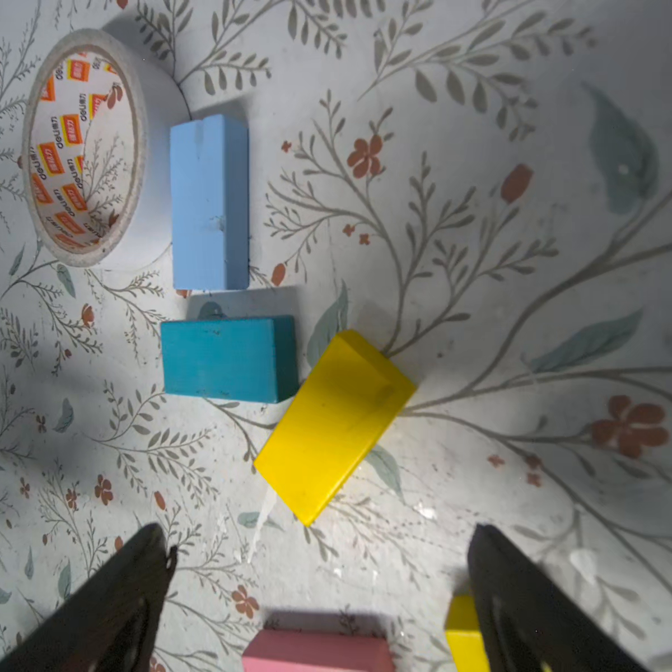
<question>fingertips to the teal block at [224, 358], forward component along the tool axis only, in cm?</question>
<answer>6.3 cm along the approach axis.</answer>
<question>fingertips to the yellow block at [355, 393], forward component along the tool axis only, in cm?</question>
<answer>3.6 cm along the approach axis.</answer>
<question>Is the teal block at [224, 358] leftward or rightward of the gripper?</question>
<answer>Left, judging by the image.</answer>
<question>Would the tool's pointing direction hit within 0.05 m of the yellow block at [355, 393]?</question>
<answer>yes</answer>
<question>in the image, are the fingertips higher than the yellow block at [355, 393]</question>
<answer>No.</answer>
